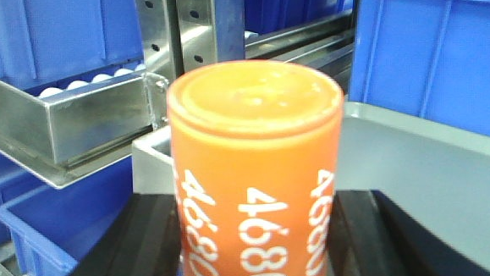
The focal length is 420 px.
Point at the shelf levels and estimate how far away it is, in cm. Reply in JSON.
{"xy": [96, 118], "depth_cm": 47.7}
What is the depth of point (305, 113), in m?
0.092
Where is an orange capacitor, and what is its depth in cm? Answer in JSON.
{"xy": [254, 129], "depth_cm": 8.6}
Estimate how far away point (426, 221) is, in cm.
33.0
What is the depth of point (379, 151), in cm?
42.6
